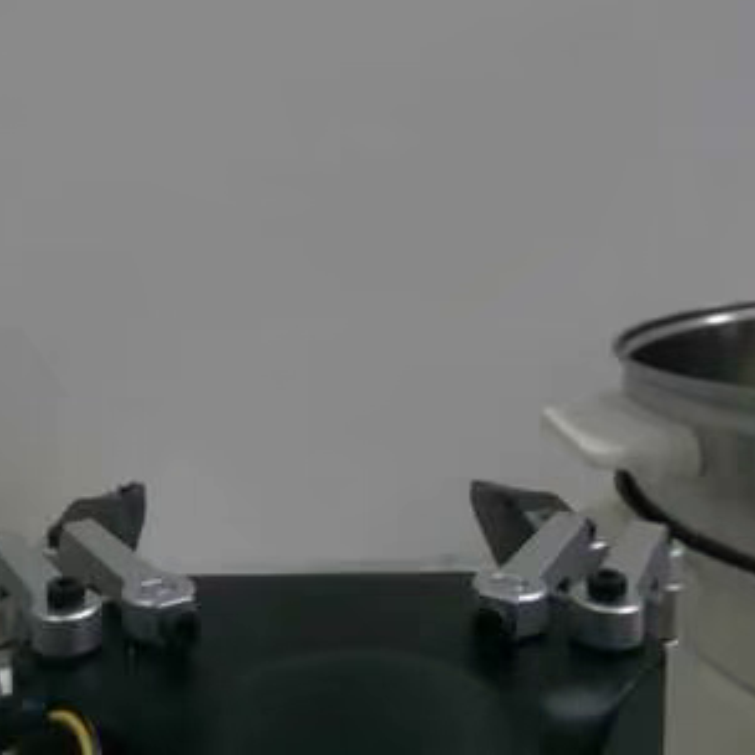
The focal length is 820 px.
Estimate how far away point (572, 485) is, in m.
0.687
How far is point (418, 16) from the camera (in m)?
0.648
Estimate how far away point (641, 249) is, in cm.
65.1
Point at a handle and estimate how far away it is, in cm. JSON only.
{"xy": [612, 433], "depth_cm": 35.5}
